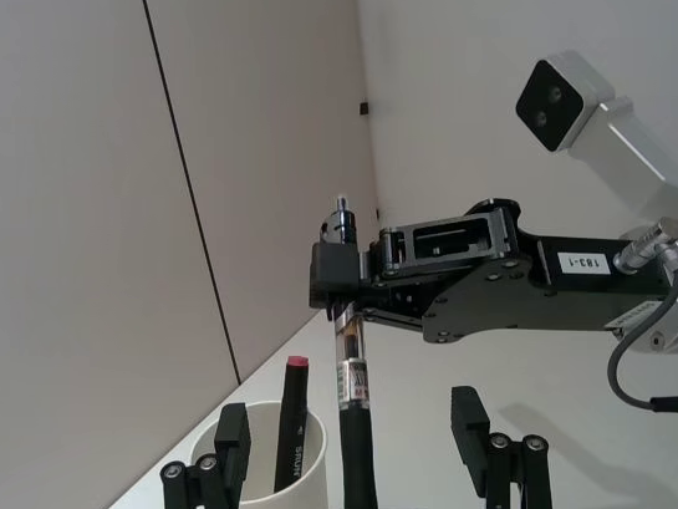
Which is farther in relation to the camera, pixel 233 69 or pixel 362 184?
pixel 362 184

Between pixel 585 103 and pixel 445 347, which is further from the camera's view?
pixel 445 347

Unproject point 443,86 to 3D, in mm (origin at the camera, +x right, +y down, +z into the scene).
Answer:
(155, -250, 727)

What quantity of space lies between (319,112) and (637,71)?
41.0 cm

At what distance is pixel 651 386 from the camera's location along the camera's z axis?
0.515 meters

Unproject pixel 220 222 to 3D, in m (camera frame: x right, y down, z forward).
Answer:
(-0.126, -0.034, 0.519)

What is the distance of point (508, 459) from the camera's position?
0.152 metres

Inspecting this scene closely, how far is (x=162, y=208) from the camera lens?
0.450m

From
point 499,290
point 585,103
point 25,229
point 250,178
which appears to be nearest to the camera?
point 499,290

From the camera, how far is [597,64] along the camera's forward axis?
2.073 ft

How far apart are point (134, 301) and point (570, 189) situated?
598 mm

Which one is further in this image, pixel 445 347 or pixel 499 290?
pixel 445 347

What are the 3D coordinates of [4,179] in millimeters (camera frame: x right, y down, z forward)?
(-229, -51, 328)

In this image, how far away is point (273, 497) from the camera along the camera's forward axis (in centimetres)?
26.9

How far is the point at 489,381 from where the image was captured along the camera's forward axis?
53.5cm

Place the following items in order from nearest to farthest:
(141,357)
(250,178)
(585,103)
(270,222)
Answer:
(585,103)
(141,357)
(250,178)
(270,222)

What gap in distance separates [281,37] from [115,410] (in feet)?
1.463

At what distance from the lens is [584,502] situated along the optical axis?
1.275 feet

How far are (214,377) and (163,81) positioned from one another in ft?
0.999

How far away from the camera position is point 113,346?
413mm

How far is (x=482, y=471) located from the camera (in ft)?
0.504

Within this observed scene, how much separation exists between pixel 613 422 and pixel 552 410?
0.174 feet

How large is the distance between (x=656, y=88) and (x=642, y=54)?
0.047 meters
